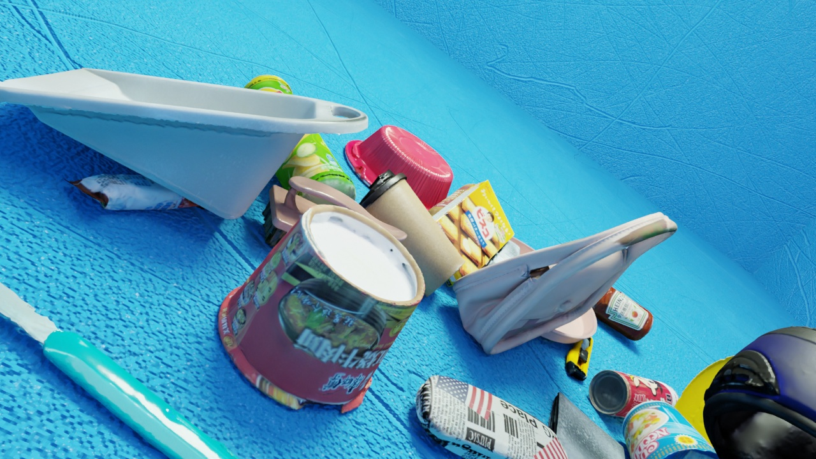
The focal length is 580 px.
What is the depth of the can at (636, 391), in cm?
74.1
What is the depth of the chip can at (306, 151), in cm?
68.4
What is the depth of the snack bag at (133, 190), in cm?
48.4
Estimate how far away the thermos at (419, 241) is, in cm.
67.3
